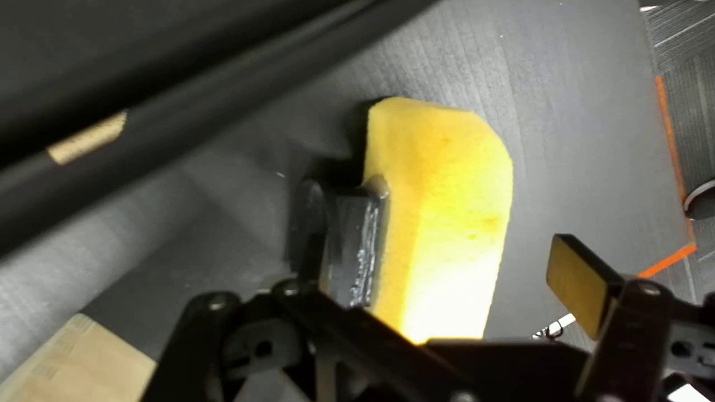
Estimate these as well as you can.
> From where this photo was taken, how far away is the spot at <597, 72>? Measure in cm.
24.9 cm
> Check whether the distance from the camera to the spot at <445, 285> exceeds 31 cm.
No
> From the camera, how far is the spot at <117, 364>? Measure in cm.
22.2 cm
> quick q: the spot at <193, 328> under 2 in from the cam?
No
